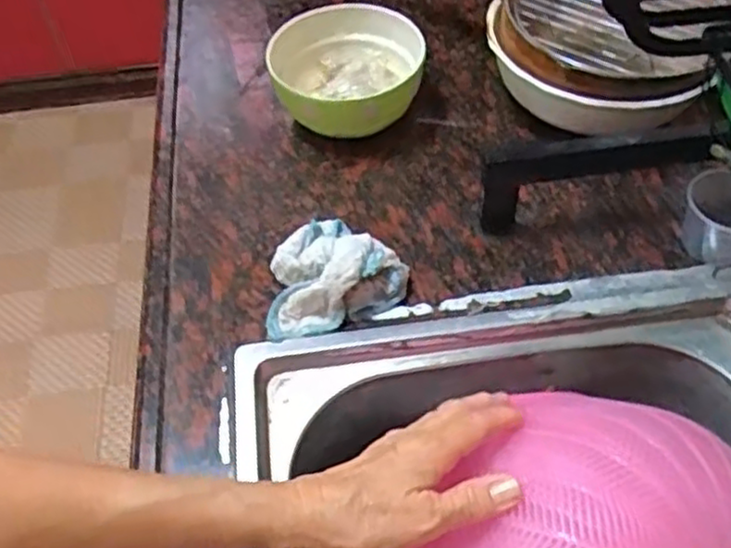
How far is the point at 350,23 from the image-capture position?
75.9cm

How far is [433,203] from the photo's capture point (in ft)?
2.231

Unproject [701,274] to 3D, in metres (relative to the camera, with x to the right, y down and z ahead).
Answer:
(0.286, 0.001, 0.619)

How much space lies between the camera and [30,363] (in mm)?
1652

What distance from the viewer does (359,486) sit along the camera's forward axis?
379 mm

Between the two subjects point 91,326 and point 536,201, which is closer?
point 536,201

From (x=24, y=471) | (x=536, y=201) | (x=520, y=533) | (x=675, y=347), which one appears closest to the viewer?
(x=24, y=471)

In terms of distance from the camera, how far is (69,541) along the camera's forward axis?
1.105 feet

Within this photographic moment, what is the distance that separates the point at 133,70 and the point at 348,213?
170.5 centimetres

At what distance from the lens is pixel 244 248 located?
65.8cm

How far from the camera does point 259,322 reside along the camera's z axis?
0.607 metres

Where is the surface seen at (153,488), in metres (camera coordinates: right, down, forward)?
(-0.104, 0.105, 0.357)

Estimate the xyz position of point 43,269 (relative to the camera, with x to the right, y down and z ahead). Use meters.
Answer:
(-0.722, -0.010, 1.649)

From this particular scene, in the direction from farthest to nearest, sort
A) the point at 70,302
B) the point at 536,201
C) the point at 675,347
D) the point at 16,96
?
the point at 16,96 → the point at 70,302 → the point at 536,201 → the point at 675,347

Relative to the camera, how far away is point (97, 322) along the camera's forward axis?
159.6cm

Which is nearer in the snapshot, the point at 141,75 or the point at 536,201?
the point at 536,201

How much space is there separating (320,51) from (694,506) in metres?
0.580

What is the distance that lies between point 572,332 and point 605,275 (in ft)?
0.214

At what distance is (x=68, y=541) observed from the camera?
0.337m

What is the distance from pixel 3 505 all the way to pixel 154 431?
227 mm

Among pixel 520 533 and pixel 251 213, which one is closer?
pixel 520 533

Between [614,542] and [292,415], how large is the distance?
0.277 m

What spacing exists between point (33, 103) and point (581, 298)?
79.33 inches
